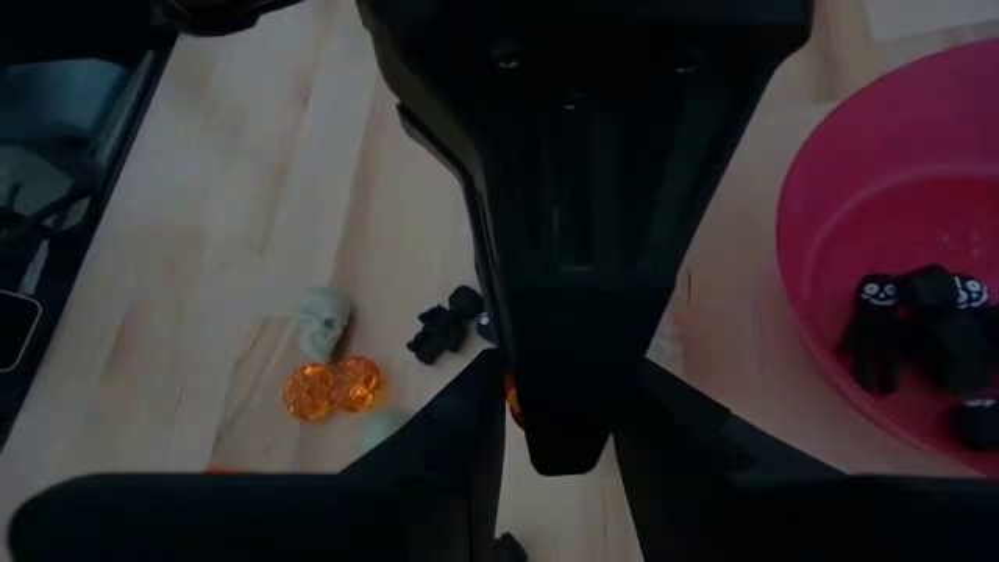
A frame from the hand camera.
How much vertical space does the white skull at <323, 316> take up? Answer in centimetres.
It's 1.7 cm tall.

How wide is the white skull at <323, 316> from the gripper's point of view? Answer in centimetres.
Roughly 2.1 cm.

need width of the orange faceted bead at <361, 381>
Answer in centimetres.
Looks like 1.8 cm.

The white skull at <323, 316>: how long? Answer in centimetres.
It measures roughly 3.0 cm.

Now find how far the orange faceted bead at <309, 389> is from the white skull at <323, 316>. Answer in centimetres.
roughly 3.1 cm

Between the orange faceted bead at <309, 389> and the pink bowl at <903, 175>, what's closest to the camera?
The pink bowl is the nearer one.

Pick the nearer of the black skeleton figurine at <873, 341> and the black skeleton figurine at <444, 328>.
The black skeleton figurine at <873, 341> is closest.

